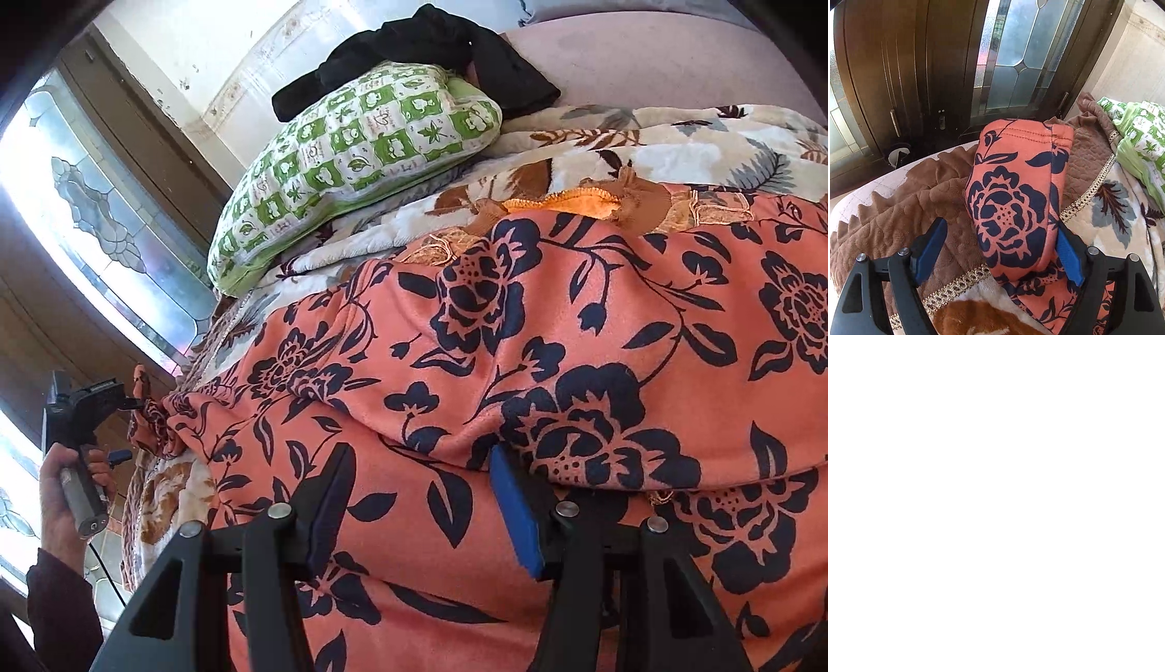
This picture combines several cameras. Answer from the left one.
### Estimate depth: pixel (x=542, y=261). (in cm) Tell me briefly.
The estimated depth of pixel (x=542, y=261) from the camera is 12.4 cm.

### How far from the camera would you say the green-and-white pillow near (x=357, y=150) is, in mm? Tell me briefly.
The camera sees the green-and-white pillow near (x=357, y=150) at a depth of 303 mm.

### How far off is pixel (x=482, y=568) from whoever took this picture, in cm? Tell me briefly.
Seen from the camera, pixel (x=482, y=568) lies at a depth of 8.9 cm.

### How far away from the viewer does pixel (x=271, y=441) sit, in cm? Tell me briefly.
In camera coordinates, pixel (x=271, y=441) has a depth of 17.3 cm.

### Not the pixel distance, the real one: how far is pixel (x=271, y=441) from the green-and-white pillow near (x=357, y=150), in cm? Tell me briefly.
The actual distance between pixel (x=271, y=441) and the green-and-white pillow near (x=357, y=150) is close to 32.2 cm.

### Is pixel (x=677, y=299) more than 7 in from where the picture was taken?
no

